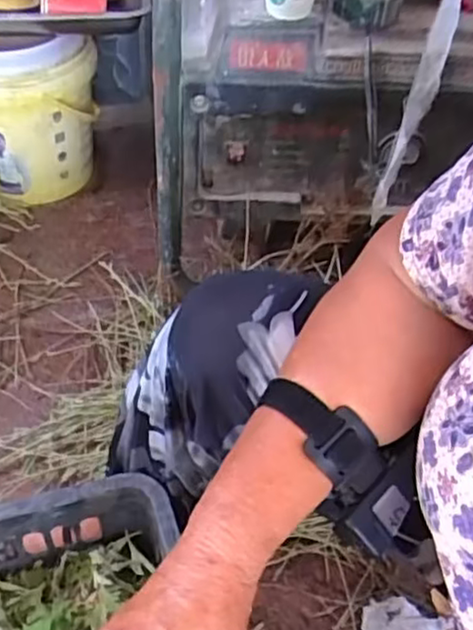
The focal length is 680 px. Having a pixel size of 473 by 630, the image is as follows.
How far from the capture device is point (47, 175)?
1270 millimetres

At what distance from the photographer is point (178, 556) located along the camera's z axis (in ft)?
1.167

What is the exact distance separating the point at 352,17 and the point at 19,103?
606 millimetres

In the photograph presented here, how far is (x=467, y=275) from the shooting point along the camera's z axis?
13.51 inches

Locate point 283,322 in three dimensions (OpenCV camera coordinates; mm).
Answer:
(31, 5, 456)

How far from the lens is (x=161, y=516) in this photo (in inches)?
22.73

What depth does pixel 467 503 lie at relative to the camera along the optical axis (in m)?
0.298

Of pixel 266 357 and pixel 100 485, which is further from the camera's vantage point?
pixel 100 485

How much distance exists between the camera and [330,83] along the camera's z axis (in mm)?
826

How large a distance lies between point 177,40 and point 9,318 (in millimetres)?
521

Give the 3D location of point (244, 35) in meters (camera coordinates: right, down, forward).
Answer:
(0.009, -0.321, 0.799)

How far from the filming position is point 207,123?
0.866 m

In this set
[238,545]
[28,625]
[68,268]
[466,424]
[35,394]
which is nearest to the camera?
[466,424]

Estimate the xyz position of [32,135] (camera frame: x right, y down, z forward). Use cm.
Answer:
(-35.8, -31.5, 119.8)

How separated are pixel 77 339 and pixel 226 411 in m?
0.618

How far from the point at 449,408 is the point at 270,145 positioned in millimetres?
643

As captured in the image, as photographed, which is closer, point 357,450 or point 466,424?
point 466,424

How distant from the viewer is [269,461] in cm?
37.0

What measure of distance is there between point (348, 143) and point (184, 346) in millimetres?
529

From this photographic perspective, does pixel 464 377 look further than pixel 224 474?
No

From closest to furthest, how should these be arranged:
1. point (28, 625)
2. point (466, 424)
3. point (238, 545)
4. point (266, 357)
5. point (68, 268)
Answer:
point (466, 424), point (238, 545), point (266, 357), point (28, 625), point (68, 268)

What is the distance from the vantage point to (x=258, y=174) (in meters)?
0.942

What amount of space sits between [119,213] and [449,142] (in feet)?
2.063
